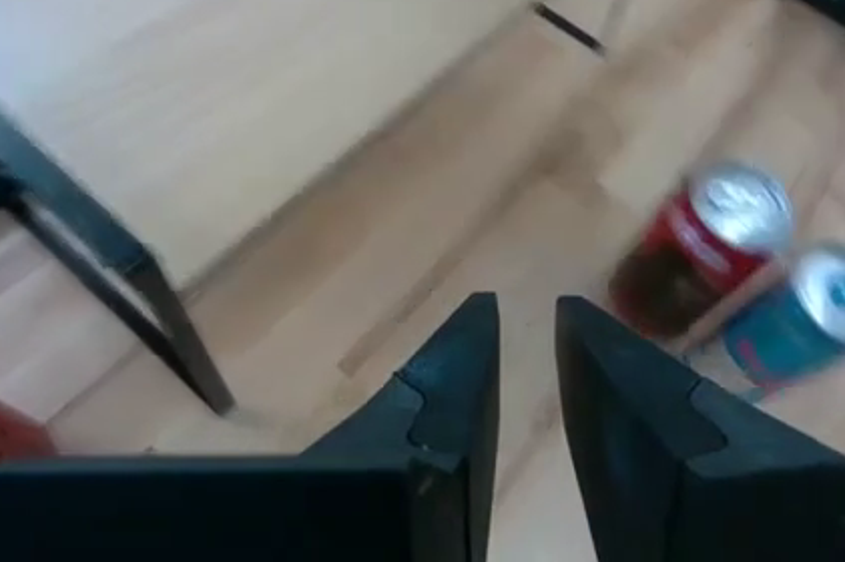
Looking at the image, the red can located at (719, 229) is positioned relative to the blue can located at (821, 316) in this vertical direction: up.
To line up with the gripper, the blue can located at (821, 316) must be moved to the left in this image.
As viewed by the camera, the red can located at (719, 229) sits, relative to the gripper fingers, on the right.
